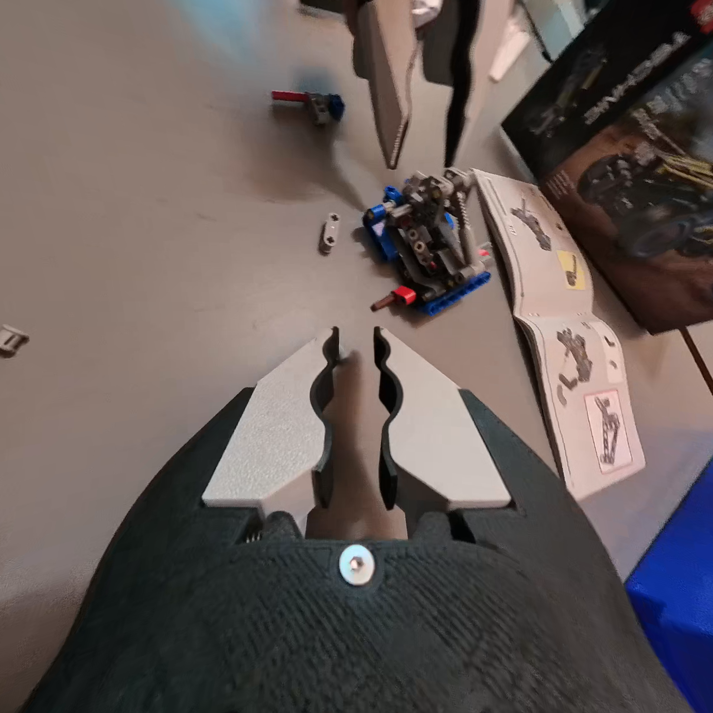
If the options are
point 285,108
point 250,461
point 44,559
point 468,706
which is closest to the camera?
point 468,706

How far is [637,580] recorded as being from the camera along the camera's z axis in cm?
19.8

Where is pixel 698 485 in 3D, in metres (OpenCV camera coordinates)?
(0.300, 0.113, 0.262)

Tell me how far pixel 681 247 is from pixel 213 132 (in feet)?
1.169

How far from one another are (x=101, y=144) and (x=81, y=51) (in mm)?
54

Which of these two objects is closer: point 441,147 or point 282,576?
point 282,576

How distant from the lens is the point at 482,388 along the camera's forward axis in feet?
0.650

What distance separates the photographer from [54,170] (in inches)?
5.15

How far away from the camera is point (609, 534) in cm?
21.0

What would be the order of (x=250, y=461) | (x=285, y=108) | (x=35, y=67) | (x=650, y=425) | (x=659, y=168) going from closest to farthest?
(x=250, y=461)
(x=35, y=67)
(x=285, y=108)
(x=659, y=168)
(x=650, y=425)

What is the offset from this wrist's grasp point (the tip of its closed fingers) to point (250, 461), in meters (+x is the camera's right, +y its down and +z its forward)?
(-0.025, 0.039, -0.082)

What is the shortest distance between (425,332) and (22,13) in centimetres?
25.4

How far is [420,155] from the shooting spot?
233 mm

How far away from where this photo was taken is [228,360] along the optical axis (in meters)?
0.140

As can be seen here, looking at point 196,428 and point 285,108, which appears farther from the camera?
point 285,108

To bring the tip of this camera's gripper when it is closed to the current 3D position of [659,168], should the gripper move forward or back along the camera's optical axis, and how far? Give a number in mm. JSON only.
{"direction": "forward", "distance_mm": 75}

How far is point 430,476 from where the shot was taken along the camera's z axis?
68 millimetres

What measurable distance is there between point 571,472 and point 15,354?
0.990 ft

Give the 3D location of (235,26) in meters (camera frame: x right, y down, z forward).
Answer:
(-0.077, -0.210, 0.191)

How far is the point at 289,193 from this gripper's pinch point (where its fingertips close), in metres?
0.094

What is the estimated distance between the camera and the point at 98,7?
0.157 m

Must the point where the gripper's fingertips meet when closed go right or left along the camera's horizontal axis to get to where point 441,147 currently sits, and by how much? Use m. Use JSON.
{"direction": "right", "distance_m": 0.070}

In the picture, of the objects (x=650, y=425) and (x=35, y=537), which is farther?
(x=650, y=425)

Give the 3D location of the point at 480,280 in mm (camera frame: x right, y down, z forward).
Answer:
(80, -49, 194)

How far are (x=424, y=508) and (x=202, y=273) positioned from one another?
0.140m

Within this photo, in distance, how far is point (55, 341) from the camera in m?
0.116

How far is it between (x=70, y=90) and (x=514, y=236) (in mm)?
282
